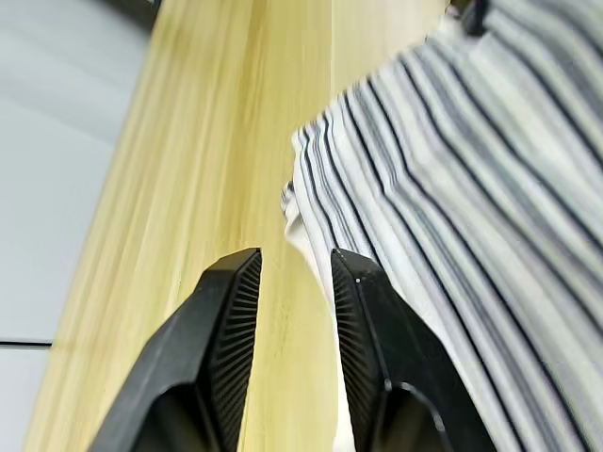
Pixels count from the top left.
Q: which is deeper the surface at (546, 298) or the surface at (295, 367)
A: surface at (295, 367)
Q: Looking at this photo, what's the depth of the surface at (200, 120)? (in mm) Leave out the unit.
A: 412
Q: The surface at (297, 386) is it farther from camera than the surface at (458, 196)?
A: Yes.
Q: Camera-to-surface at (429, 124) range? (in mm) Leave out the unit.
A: 150
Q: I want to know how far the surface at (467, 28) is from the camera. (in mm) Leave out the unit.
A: 150
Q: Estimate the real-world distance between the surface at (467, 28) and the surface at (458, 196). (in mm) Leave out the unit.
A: 95
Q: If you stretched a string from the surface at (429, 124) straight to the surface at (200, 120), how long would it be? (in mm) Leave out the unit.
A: 357
